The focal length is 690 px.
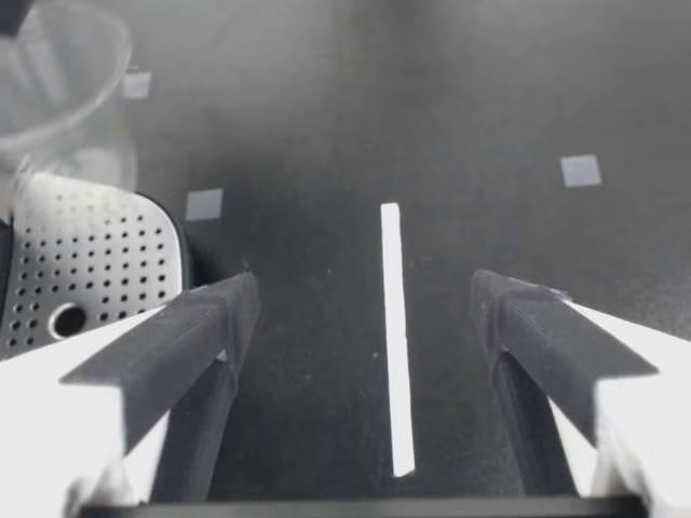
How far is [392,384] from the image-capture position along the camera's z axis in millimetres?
331

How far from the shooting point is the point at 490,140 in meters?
0.384

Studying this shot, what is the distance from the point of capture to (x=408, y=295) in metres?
0.350

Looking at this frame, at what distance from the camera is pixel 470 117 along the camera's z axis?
392 millimetres

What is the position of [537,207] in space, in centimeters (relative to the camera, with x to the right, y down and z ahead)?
(8.9, -2.5, 36.3)

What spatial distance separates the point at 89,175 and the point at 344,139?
151mm

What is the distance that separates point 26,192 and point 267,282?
0.138 m

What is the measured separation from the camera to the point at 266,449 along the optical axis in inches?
12.78

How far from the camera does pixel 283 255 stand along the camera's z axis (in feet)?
1.205

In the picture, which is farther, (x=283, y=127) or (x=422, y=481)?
(x=283, y=127)

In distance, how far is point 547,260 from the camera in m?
0.349

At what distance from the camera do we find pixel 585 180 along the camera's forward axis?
1.202 feet

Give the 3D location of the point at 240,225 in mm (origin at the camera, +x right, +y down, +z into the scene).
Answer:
(-70, -17, 379)

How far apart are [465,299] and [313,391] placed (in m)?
0.088

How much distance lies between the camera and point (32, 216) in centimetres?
36.1

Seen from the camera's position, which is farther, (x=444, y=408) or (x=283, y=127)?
(x=283, y=127)

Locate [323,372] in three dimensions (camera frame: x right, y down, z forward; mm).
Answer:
(-21, 58, 337)

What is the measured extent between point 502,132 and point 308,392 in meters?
0.178

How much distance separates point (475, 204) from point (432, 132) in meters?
0.053

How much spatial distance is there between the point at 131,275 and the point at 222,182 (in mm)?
81

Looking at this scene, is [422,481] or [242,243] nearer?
[422,481]
